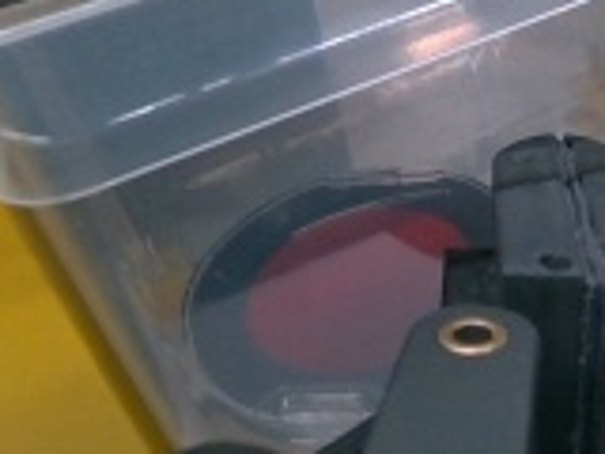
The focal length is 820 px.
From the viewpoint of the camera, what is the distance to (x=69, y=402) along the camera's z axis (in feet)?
0.324

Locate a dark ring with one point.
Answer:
(342, 281)

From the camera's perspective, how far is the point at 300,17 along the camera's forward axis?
0.264ft

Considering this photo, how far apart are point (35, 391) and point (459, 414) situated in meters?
0.051

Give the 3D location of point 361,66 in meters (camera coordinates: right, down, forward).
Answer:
(0.006, -0.017, 0.085)

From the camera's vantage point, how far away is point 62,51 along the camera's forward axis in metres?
0.076

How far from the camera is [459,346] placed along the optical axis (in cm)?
7.3

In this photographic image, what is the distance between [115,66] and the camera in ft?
0.254

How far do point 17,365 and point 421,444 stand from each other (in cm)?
4.9

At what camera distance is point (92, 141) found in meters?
0.080

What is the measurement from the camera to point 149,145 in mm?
82

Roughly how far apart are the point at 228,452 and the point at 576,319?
0.036 meters

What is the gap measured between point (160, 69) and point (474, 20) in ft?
0.109

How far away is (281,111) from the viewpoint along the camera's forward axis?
85 millimetres

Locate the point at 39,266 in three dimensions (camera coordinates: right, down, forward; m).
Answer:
(-0.025, 0.004, 0.089)
